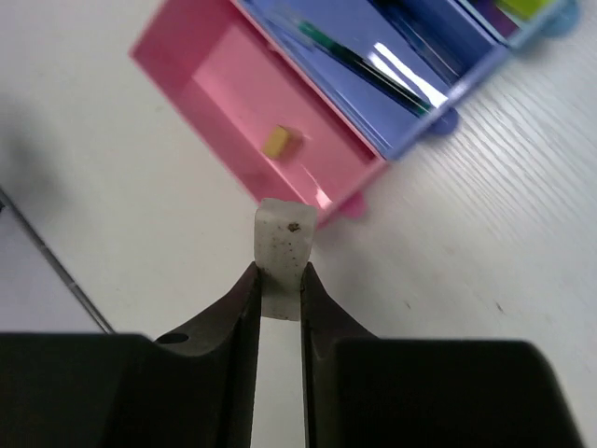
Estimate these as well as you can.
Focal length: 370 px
distance camera pixel x=338, y=428
Answer in centimetres.
Around 3.6 centimeters.

How much farther than pixel x=312, y=255 is pixel x=95, y=224 from the camera (centimetres)?
Around 6.8 centimeters.

Depth estimate for pixel x=81, y=25, please. Answer in centimetres.
Around 32.9 centimeters.

Checking: how far is pixel x=539, y=197 from my camera right now (centimetres)?
Around 23.5 centimeters.

Can you tell me which is farther away, pixel x=36, y=311 or pixel x=125, y=77?
Pixel x=36, y=311.

Between pixel x=338, y=428 and pixel x=81, y=25, how far is it (centimetres)?
Around 41.1 centimeters.

